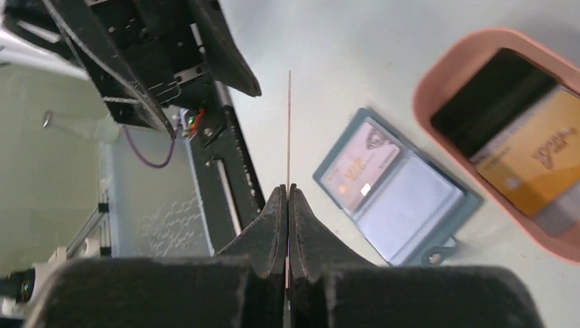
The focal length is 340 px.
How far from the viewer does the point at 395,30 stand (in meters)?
0.369

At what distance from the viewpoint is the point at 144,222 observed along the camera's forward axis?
70.9cm

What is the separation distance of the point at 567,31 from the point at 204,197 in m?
0.504

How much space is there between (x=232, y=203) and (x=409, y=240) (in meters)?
0.282

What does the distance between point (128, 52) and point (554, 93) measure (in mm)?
329

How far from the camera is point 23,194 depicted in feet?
4.673

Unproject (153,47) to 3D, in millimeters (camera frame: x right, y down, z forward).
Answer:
(-109, -93, 264)

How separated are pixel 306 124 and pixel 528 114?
0.246 m

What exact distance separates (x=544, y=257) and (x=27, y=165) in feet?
5.595

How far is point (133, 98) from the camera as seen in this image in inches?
9.27

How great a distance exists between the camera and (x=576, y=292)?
0.235 m

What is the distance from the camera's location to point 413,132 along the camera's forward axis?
0.337 metres

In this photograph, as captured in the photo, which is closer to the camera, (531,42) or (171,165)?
(531,42)

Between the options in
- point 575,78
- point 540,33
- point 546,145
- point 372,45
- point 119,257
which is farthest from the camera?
point 119,257

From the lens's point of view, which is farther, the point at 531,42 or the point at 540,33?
the point at 540,33

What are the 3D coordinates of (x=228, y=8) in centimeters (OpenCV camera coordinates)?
(-11.6, -29.6, 62.4)

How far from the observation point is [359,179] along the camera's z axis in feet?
1.177

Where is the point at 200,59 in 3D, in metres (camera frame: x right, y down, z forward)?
(-0.081, -0.094, 0.299)

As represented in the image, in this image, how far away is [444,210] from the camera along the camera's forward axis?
30.0 centimetres

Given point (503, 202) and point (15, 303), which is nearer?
point (503, 202)

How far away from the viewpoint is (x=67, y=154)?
1.443m

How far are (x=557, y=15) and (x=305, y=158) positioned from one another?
28.3 centimetres

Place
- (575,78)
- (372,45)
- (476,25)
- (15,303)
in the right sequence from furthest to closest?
(15,303), (372,45), (476,25), (575,78)
